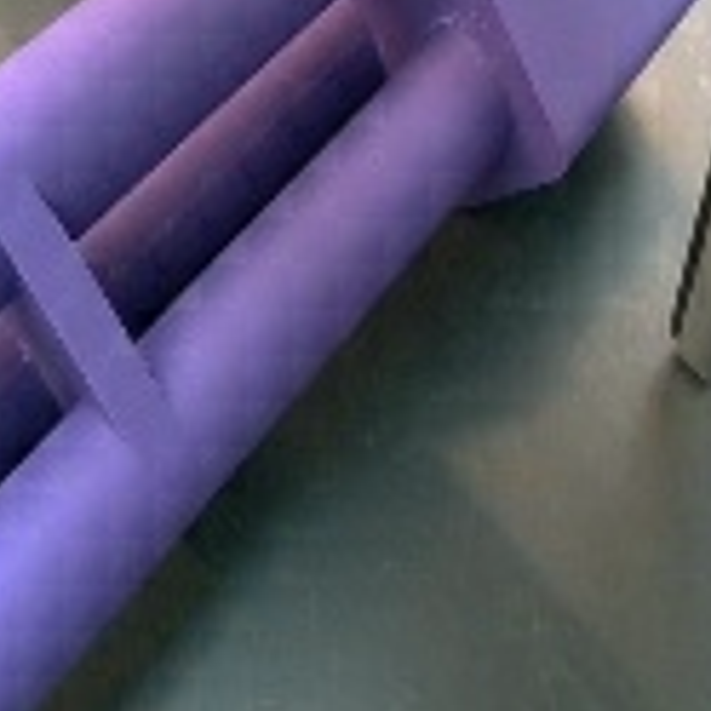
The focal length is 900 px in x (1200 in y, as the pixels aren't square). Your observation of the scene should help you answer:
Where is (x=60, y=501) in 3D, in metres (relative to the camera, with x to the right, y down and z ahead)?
(-0.029, 0.011, 0.094)

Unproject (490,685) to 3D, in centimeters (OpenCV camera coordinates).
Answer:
(1.6, 2.9, 10.7)

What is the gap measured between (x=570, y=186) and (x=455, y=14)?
0.036 meters

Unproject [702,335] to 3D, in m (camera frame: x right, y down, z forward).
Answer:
(0.048, -0.002, 0.120)

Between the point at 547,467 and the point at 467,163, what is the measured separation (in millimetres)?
32

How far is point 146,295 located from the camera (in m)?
0.117

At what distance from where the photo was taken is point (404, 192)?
0.112 metres

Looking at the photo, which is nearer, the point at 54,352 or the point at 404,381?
the point at 54,352

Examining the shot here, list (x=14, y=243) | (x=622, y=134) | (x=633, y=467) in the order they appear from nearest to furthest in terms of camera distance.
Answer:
(x=14, y=243) → (x=633, y=467) → (x=622, y=134)

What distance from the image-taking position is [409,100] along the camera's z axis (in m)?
0.114

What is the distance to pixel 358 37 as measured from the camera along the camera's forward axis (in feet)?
0.435

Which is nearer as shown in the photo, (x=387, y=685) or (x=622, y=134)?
(x=387, y=685)

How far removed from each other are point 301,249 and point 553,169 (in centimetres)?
3.7

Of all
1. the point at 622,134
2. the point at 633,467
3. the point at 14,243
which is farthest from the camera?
the point at 622,134

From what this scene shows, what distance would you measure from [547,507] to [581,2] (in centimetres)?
5.2

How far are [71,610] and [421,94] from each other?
0.061 m

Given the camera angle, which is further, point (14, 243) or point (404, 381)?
point (404, 381)

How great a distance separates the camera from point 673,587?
4.35 inches

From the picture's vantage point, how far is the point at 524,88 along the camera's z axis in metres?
0.116

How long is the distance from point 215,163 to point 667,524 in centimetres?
7.0

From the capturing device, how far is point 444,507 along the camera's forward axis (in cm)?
11.8

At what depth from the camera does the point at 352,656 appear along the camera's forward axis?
11.0 cm

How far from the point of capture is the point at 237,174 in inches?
4.84
